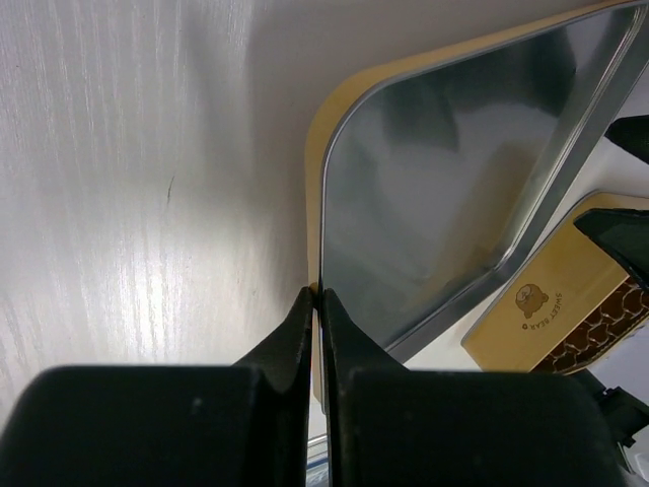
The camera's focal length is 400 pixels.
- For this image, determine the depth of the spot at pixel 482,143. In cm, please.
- 19 centimeters
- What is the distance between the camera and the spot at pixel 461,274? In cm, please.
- 28 centimeters
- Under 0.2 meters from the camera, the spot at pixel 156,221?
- yes
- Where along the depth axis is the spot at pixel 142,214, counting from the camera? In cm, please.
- 14 centimeters
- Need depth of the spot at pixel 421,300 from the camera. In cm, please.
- 27 centimeters
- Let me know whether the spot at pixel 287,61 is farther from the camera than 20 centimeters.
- no
